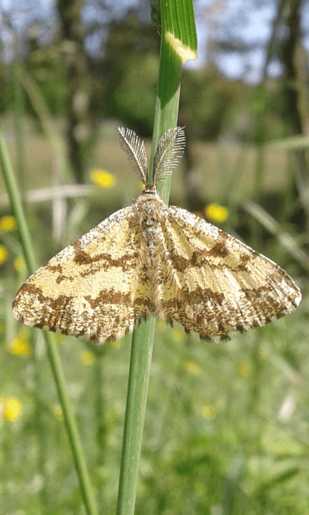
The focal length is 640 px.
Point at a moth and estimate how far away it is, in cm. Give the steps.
Position in the image: (156, 268)
Endpoints: (30, 276), (281, 268)
Apparent span = sqrt((281 - 30)^2 + (276 - 268)^2) = 251 px
Real span: about 2.3 cm
Depth = focal length * real span / apparent span = 640 * 2.3 / 251 = 5.9 cm
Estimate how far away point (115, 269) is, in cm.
6.2
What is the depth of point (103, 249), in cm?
6.2
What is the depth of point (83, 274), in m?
0.060
